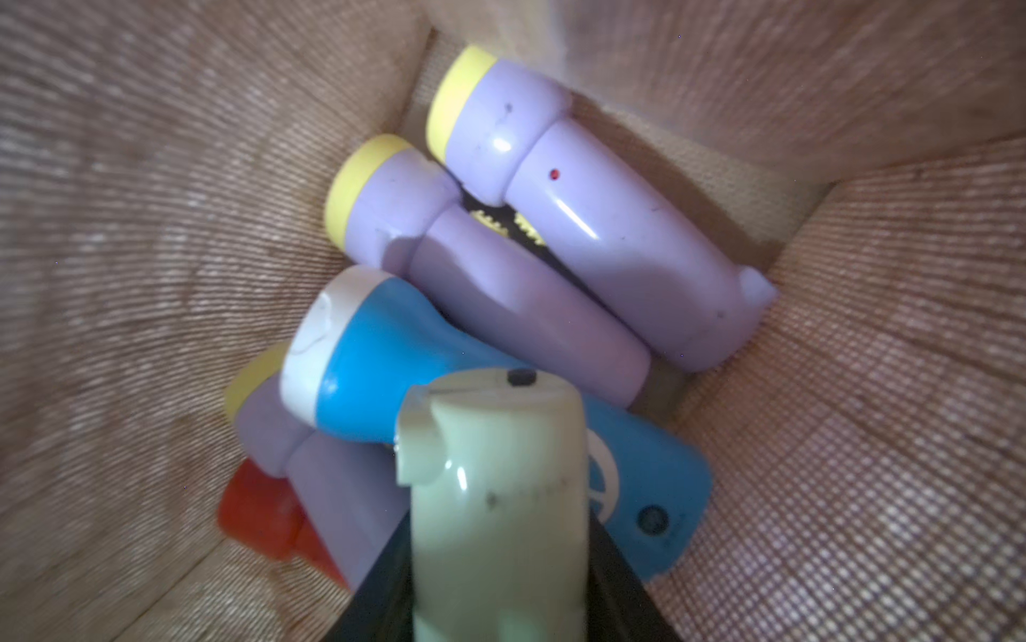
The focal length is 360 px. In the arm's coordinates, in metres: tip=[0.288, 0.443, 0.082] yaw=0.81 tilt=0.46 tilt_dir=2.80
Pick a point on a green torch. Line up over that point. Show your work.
Green torch: pixel (494, 472)
Where the gripper would land: (501, 525)
Offset right in the picture ≈ 0.004 m
Offset up in the picture ≈ 0.025 m
Picture right, in the arm's axes = (cos(yaw), sin(yaw)) = (cos(0.81), sin(0.81)) = (0.689, 0.724)
Picture up, in the arm's axes = (-sin(yaw), cos(yaw)) = (-0.724, 0.689)
Move = offset right × picture right + offset up × picture up = 0.004 × (0.689, 0.724) + 0.025 × (-0.724, 0.689) = (-0.015, 0.020) m
New position = tip + move = (0.288, 0.443) + (-0.015, 0.020) = (0.273, 0.463) m
Distance to move = √((-0.015)² + 0.020²) = 0.025 m
Already lined up (within 0.02 m)? 0.025 ≥ 0.02, so no
